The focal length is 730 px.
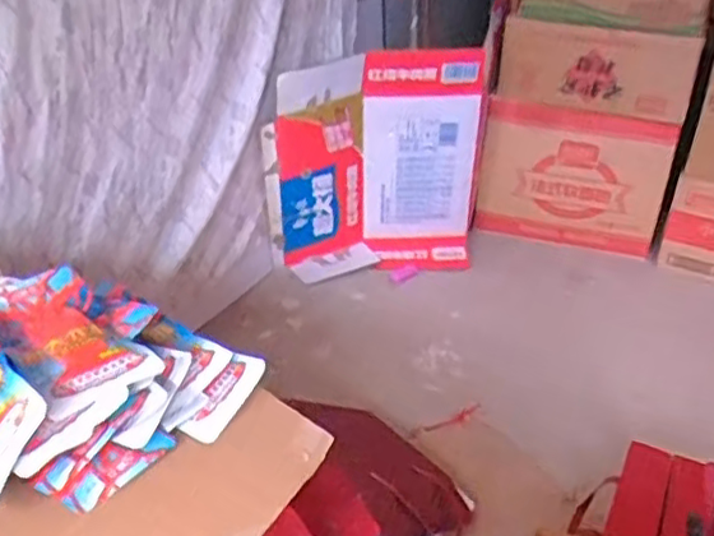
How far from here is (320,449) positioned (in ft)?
2.193

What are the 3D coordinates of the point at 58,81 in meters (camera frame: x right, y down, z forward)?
(-0.439, -0.274, 1.072)

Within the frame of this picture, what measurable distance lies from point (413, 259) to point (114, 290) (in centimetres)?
118.8

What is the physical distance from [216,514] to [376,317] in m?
0.995

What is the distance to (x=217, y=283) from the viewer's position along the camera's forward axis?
157.9 centimetres

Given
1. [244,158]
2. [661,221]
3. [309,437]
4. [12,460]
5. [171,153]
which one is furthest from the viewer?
[661,221]

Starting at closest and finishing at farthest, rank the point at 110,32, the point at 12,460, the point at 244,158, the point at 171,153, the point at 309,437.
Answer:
the point at 12,460 < the point at 309,437 < the point at 110,32 < the point at 171,153 < the point at 244,158

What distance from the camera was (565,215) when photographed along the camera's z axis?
1.877 m

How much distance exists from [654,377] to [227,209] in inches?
39.88

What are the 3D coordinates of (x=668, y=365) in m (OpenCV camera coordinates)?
(0.705, 0.221, 1.653)

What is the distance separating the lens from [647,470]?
1010mm

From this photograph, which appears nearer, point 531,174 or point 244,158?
point 244,158

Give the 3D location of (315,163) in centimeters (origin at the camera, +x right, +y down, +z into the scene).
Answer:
(-9.4, -23.5, 165.5)

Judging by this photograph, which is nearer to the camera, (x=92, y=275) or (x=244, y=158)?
(x=92, y=275)

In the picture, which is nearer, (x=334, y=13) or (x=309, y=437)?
(x=309, y=437)

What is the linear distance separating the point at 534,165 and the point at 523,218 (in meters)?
0.149

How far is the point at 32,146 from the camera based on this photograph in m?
1.060

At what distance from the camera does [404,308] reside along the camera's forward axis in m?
1.604

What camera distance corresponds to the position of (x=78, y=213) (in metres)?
1.177

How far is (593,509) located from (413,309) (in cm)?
68.0

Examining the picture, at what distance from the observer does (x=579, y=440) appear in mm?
1583

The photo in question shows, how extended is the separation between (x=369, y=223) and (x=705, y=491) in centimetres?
108.2

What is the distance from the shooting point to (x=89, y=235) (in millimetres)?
1209
